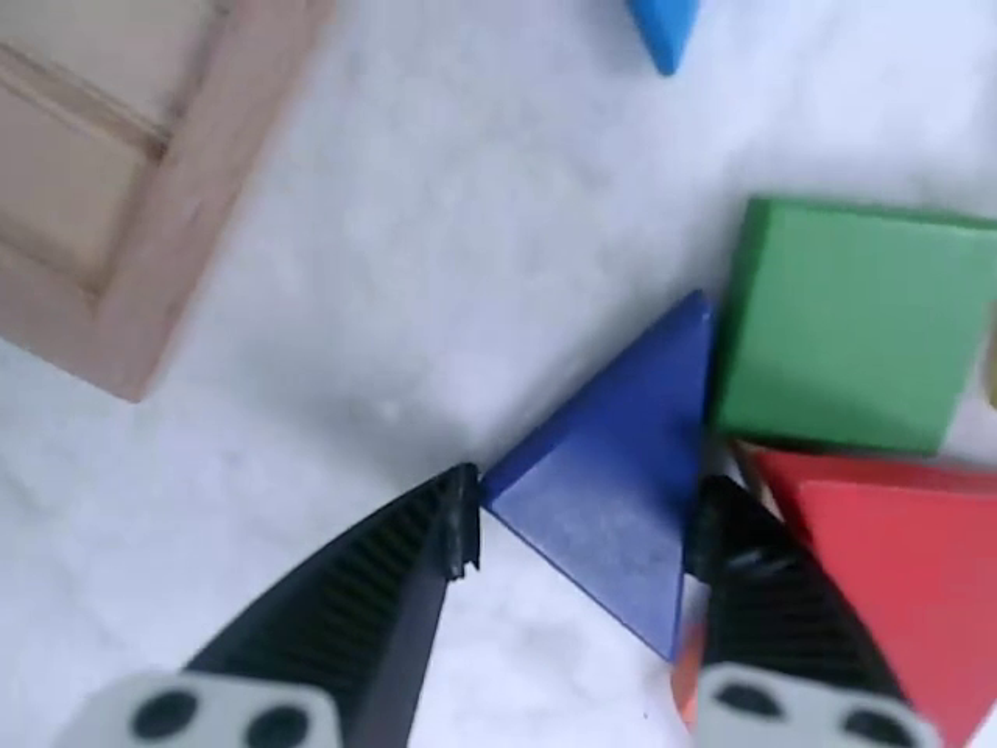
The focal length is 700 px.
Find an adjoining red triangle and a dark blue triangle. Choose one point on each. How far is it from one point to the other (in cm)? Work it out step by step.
Adjoining red triangle: at (896, 569), depth ≈ 10.1 cm
Dark blue triangle: at (600, 476), depth ≈ 10.6 cm
Gap across the image ≈ 4.4 cm
Depth gap = 10.6 - 10.1 = 0.5 cm
Distance = √(gap across the image² + depth gap²) = √(4.4² + 0.5²) = 4.4 cm
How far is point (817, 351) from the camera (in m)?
0.098
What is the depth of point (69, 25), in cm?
8.9
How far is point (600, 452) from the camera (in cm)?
10.4
